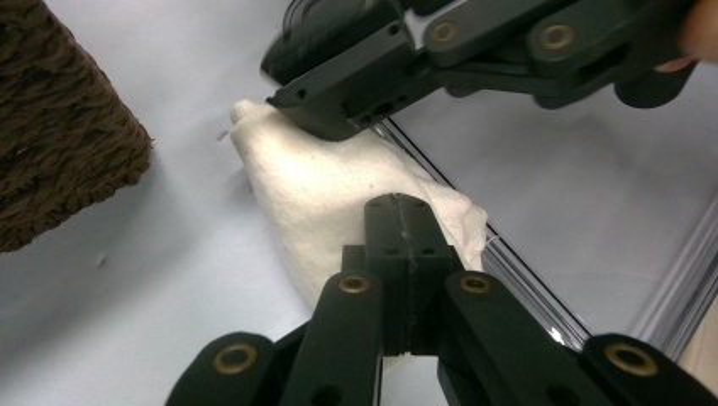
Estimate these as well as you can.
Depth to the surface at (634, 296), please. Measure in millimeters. Approximately 142 mm.
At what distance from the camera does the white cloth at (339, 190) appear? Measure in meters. Roughly 0.093 m.
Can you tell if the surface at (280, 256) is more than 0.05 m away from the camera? yep
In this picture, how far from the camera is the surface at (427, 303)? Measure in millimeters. Estimated at 71 mm.
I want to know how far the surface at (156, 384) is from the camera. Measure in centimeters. That's 10.1 cm.
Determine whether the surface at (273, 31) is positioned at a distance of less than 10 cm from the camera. nope
